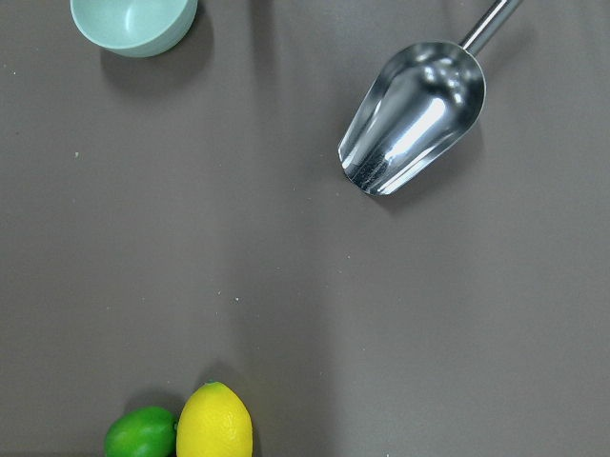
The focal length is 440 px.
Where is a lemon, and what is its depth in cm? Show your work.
Location: (214, 424)
Edges: (179, 419), (250, 419)
Apparent size = 250 - 179 = 71 px
Real size ≈ 6.1 cm
Distance from the camera = focal length × real size / apparent size = 440 × 6.1 / 71 = 37.8 cm
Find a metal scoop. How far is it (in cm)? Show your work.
Location: (424, 100)
Edges: (398, 53), (471, 125)
Apparent size = √((471 - 398)² + (125 - 53)²) = 103 px
Real size ≈ 9.5 cm
Distance from the camera = focal length × real size / apparent size = 440 × 9.5 / 103 = 40.6 cm
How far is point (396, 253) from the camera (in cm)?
42.2
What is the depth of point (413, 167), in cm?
40.8
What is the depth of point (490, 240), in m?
0.41
